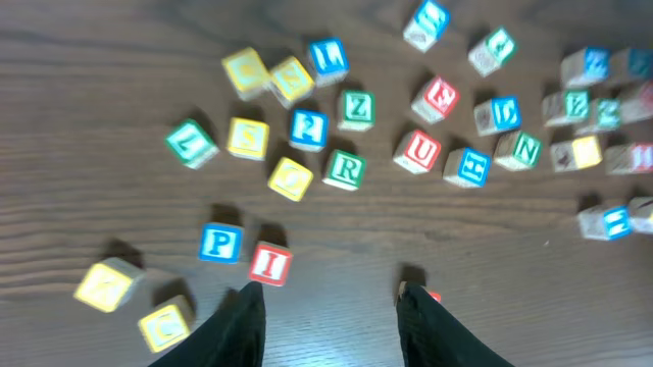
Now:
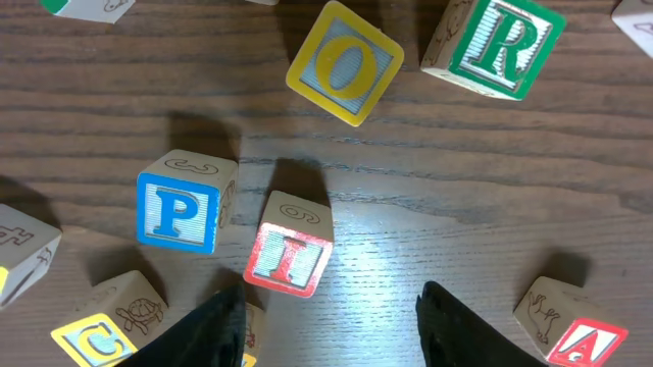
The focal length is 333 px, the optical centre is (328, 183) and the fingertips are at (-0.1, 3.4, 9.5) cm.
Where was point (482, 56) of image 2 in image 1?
[340, 173]
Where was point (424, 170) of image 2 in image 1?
[331, 226]
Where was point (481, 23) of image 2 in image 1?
[337, 163]
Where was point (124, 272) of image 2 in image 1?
[173, 297]
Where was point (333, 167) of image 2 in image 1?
[289, 227]
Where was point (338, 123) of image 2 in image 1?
[289, 205]
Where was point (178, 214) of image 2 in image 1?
[221, 244]
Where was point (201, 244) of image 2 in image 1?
[230, 258]
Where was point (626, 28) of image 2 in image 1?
[400, 162]
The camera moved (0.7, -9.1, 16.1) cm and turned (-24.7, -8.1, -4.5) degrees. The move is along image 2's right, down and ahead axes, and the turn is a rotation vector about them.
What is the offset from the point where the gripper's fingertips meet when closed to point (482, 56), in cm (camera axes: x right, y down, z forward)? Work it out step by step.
In image 1: (340, 173)
Lens distortion: small
With the camera's turn undone = (340, 173) rotated by (24.7, 8.1, 4.5) degrees = (400, 19)
Disparity in x = 400 − 482 = -82 px
Pixels from centre = 400 − 328 = 72 px
Depth = (focal length × move right − pixels from centre × move ahead) ÷ disparity = (333 × 0.7 − 72 × 16.1) ÷ (-82) = (233.1 − 1159.2) ÷ (-82) = -926.1 ÷ (-82) = 11.3 cm
Right of the camera = (x − centre x) × depth ÷ focal length = (482 − 328) × 11.3 ÷ 333 = 5.2 cm
Down from the camera = (y − centre y) × depth ÷ focal length = (56 − 183) × 11.3 ÷ 333 = -4.3 cm
From the fingertips = (right, down, depth) − fingertips = (5.2, -4.3, 11.3) − (-0.1, 3.4, 9.5) = (5.3, -7.7, 1.8) cm
Between the fingers? no
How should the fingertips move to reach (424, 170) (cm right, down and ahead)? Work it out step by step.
In image 1: (331, 226)
Lens distortion: small
With the camera's turn undone = (331, 226) rotated by (24.7, 8.1, 4.5) degrees = (383, 81)
Disparity in y = 81 − 170 = -89 px
Pixels from centre = 81 − 183 = -102 px
Depth = (focal length × move down − pixels from centre × move ahead) ÷ disparity = (333 × (-9.1) − (-102) × 16.1) ÷ (-89) = (-3030.3 − (-1642.2)) ÷ (-89) = -1388.1 ÷ (-89) = 15.6 cm
Right of the camera = (x − centre x) × depth ÷ focal length = (424 − 328) × 15.6 ÷ 333 = 4.5 cm
Down from the camera = (y − centre y) × depth ÷ focal length = (170 − 183) × 15.6 ÷ 333 = -0.6 cm
From the fingertips = (right, down, depth) − fingertips = (4.5, -0.6, 15.6) − (-0.1, 3.4, 9.5) = (4.6, -4.0, 6.1) cm
Between the fingers? no
